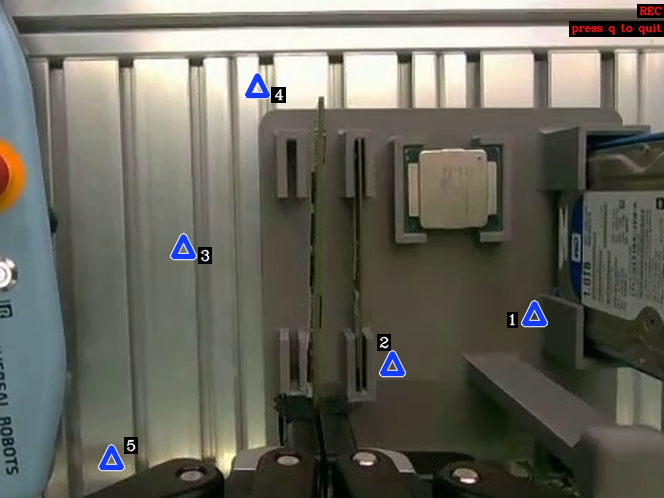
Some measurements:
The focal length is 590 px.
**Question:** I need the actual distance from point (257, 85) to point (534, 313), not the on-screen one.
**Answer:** 208 millimetres.

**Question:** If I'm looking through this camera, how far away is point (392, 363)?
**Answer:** 343 millimetres.

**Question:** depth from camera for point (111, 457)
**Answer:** 336 millimetres.

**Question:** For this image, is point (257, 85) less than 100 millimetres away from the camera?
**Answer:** Nope.

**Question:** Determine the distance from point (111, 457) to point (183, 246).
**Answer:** 131 millimetres.

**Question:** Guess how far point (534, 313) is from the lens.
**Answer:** 350 millimetres.

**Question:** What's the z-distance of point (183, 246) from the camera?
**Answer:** 331 millimetres.

